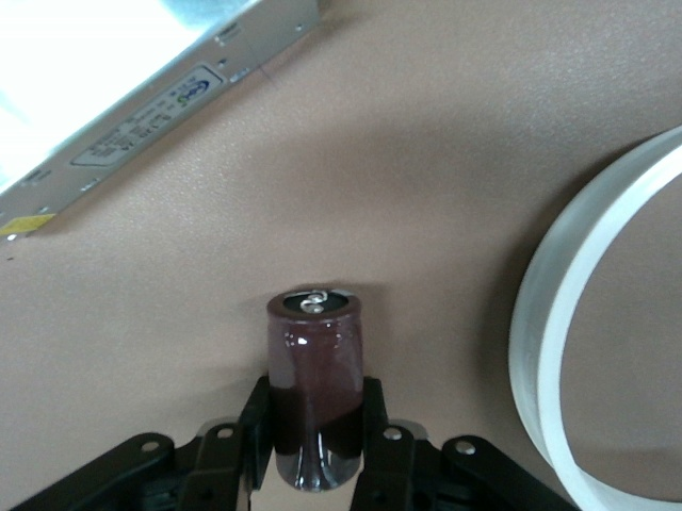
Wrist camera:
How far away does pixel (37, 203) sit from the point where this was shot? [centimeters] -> ~12.8 cm
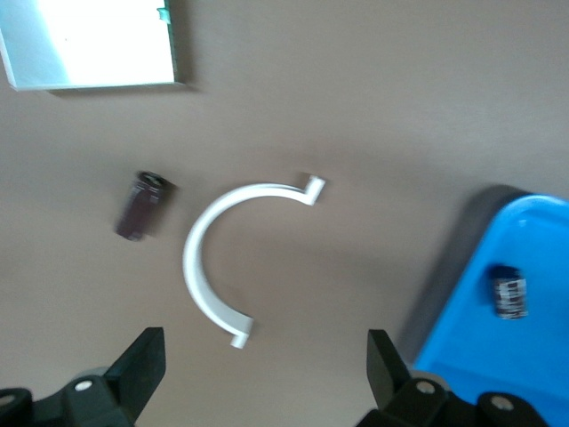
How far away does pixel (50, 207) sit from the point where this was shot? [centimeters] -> ~34.3 cm
